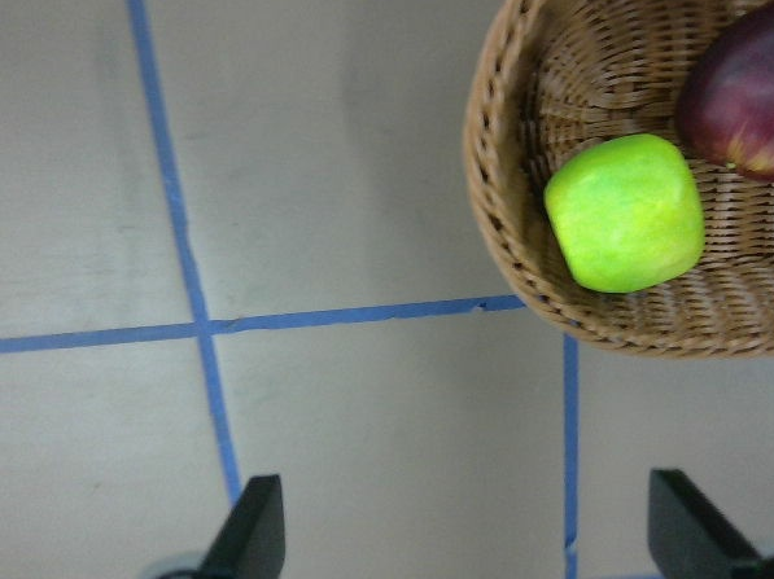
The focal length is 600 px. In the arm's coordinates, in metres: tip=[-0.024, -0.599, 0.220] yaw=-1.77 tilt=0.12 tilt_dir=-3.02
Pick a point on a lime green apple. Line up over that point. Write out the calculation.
Lime green apple: at (624, 206)
Spot straight below the gripper: (423, 280)
Error right in the picture ≈ 0.094 m
Error up in the picture ≈ 0.054 m
Picture right, in the arm's axes = (cos(yaw), sin(yaw)) = (cos(-1.77), sin(-1.77)) = (-0.198, -0.980)
Picture up, in the arm's axes = (-sin(yaw), cos(yaw)) = (0.980, -0.198)
Move = error right · picture right + error up · picture up = 0.094 · (-0.198, -0.980) + 0.054 · (0.980, -0.198) = (0.034, -0.103) m
New position = tip + move = (-0.024, -0.599) + (0.034, -0.103) = (0.010, -0.702) m
Length of the move = √(0.034² + (-0.103)²) = 0.108 m
Lined up before the move (within 0.02 m)? 0.108 ≥ 0.02, so no
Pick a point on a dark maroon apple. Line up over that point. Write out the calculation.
Dark maroon apple: at (753, 102)
Spot straight below the gripper: (423, 280)
Error right in the picture ≈ 0.160 m
Error up in the picture ≈ 0.102 m
Picture right, in the arm's axes = (cos(yaw), sin(yaw)) = (cos(-1.77), sin(-1.77)) = (-0.198, -0.980)
Picture up, in the arm's axes = (-sin(yaw), cos(yaw)) = (0.980, -0.198)
Move = error right · picture right + error up · picture up = 0.160 · (-0.198, -0.980) + 0.102 · (0.980, -0.198) = (0.068, -0.177) m
New position = tip + move = (-0.024, -0.599) + (0.068, -0.177) = (0.044, -0.776) m
Length of the move = √(0.068² + (-0.177)²) = 0.190 m
Lined up before the move (within 0.02 m)? 0.190 ≥ 0.02, so no
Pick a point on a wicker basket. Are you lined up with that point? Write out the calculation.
Wicker basket: at (594, 42)
Spot straight below the gripper: (423, 280)
Error right in the picture ≈ 0.097 m
Error up in the picture ≈ 0.138 m
Picture right, in the arm's axes = (cos(yaw), sin(yaw)) = (cos(-1.77), sin(-1.77)) = (-0.198, -0.980)
Picture up, in the arm's axes = (-sin(yaw), cos(yaw)) = (0.980, -0.198)
Move = error right · picture right + error up · picture up = 0.097 · (-0.198, -0.980) + 0.138 · (0.980, -0.198) = (0.116, -0.122) m
New position = tip + move = (-0.024, -0.599) + (0.116, -0.122) = (0.092, -0.721) m
Length of the move = √(0.116² + (-0.122)²) = 0.168 m
Lined up (within 0.02 m)? 0.168 ≥ 0.02, so no
